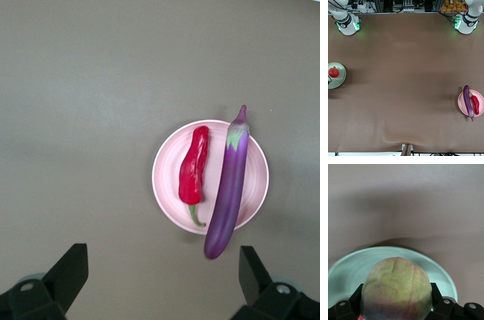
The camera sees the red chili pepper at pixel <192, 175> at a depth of 42.6 centimetres.
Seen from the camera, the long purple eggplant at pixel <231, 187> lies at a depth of 39.9 centimetres.
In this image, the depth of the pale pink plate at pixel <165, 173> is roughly 46.0 centimetres.
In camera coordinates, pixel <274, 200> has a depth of 44.7 centimetres.
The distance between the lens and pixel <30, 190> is 51.8 centimetres.
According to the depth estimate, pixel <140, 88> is 46.8 centimetres from the camera.
